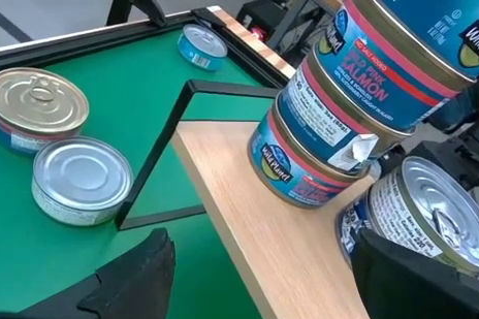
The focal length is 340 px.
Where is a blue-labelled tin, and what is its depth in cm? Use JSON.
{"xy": [398, 94], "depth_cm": 17.4}
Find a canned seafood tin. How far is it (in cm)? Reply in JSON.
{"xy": [82, 170], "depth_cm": 31.2}
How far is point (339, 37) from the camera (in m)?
0.183
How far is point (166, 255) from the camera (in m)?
0.093
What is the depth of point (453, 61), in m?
0.158
